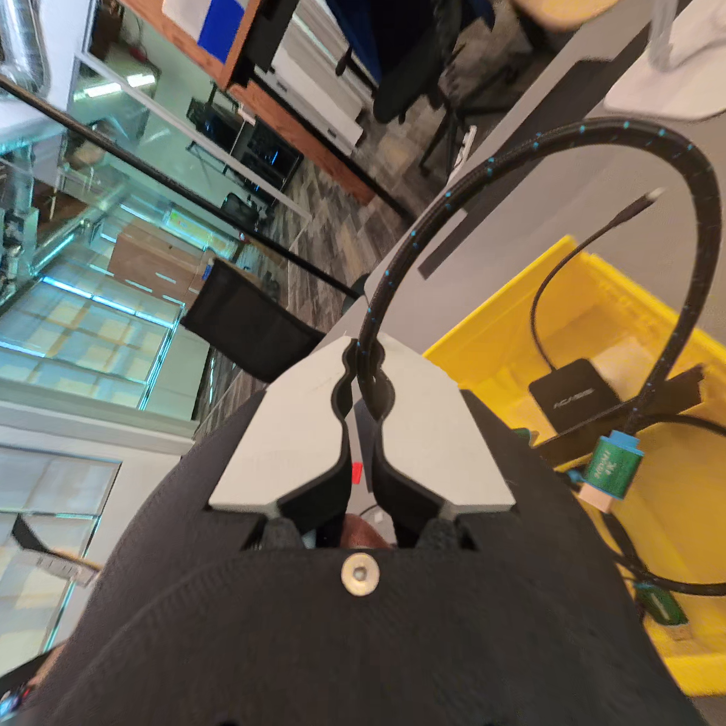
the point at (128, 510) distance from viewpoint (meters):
3.939
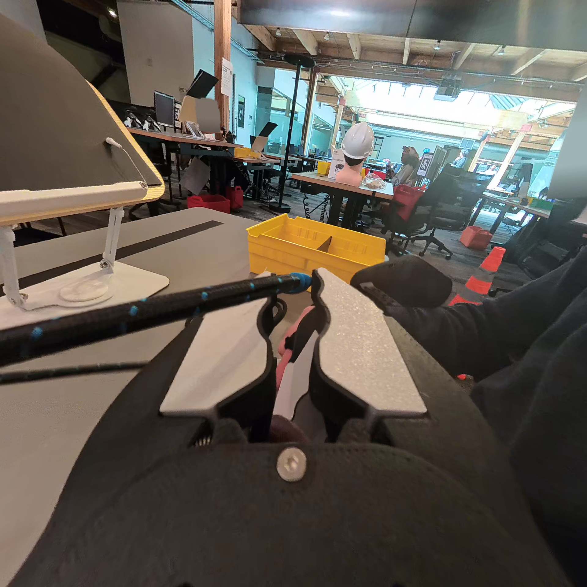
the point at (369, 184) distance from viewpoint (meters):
1.959
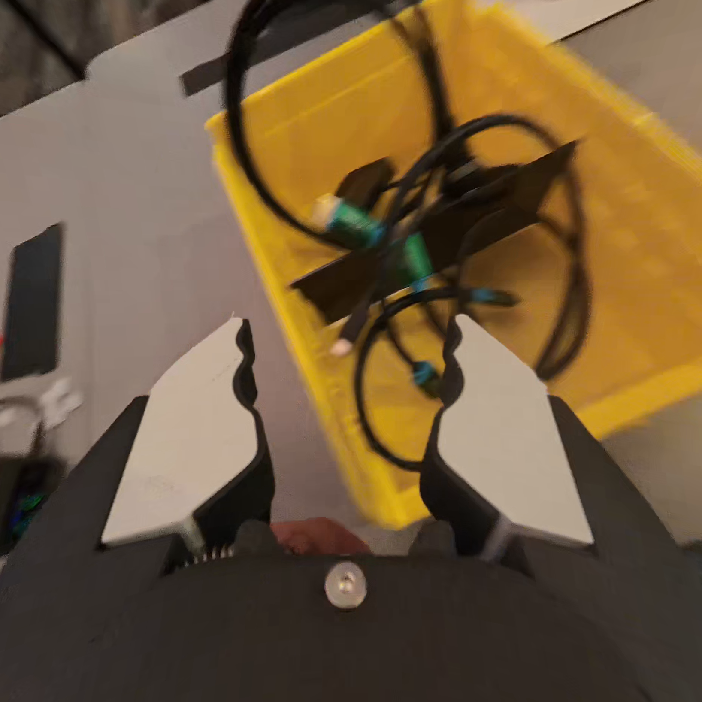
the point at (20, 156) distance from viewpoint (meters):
0.476
